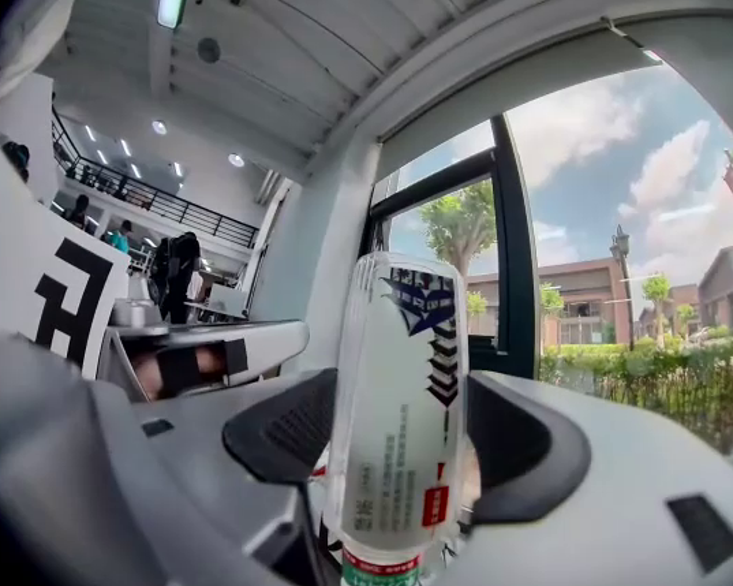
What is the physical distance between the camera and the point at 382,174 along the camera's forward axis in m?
1.222

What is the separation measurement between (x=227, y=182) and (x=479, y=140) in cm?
690.1

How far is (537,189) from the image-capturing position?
500mm

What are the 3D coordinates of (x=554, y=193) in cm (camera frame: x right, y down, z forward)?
(60.2, -31.8, 44.9)

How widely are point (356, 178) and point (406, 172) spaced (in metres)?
0.330

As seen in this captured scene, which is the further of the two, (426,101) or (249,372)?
(426,101)

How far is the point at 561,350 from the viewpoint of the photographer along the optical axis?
42.0 centimetres

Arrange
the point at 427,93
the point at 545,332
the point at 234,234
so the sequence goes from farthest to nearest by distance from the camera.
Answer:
1. the point at 234,234
2. the point at 427,93
3. the point at 545,332

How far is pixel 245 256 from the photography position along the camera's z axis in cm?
585.9

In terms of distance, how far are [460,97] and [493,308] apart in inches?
45.77

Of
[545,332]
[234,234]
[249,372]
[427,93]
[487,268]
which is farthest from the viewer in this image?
[234,234]

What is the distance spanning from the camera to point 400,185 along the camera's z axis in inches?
48.05

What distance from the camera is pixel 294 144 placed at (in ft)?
6.182

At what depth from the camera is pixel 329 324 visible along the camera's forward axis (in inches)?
43.98

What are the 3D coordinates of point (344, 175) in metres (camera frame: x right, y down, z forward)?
(-0.158, -0.742, 1.197)

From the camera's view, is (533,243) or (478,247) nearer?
(533,243)

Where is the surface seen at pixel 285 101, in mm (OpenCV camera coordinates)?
(-801, -1674, 1381)

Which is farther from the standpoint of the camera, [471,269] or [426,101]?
[426,101]

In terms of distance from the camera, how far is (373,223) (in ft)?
4.182

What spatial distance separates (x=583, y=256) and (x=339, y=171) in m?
1.396

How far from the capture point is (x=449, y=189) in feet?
2.825

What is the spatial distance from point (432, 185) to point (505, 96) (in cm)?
57.4

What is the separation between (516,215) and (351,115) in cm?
151.0
